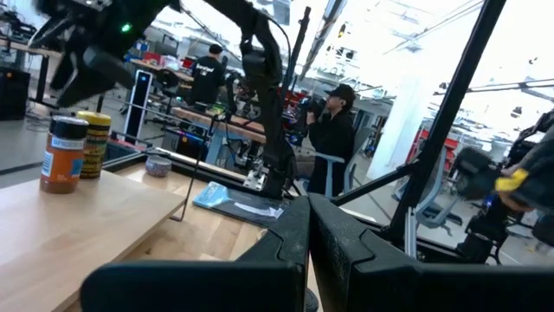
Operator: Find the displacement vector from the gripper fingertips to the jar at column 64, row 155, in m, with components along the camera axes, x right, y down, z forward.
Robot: (-0.310, -0.023, 0.278)
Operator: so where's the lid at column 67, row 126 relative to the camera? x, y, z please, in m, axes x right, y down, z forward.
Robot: (-0.289, -0.043, 0.380)
